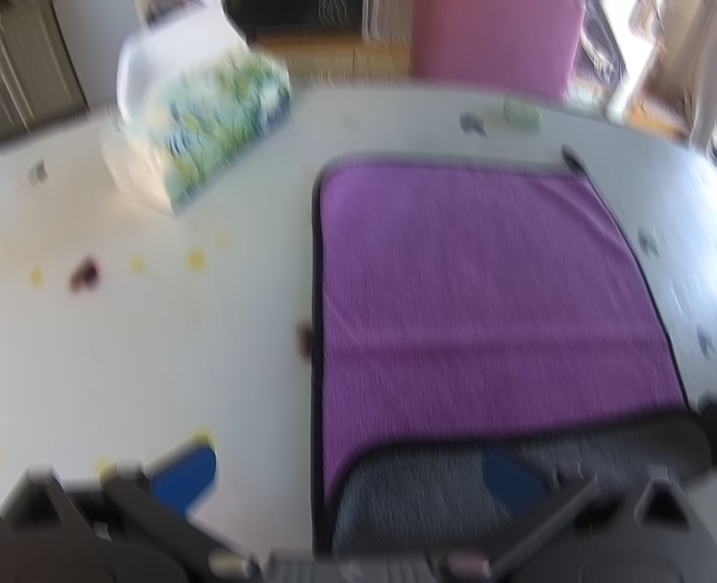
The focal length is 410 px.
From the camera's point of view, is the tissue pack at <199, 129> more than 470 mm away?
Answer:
no
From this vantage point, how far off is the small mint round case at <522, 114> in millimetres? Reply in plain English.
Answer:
Close to 416 mm.
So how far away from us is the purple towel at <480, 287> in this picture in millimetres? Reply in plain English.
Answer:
281 mm, roughly.
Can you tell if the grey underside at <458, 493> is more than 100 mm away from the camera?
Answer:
yes
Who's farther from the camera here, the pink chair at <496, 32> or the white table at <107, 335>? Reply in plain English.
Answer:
The pink chair lies farther out.
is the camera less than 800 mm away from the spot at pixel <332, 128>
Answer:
yes
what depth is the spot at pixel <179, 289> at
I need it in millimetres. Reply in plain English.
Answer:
The depth is 272 mm.
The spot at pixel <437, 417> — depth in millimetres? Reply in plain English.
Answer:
Approximately 227 mm.
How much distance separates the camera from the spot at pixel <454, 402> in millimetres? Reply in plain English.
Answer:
Around 233 mm.
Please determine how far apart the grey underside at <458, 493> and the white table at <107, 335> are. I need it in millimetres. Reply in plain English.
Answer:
approx 253 mm
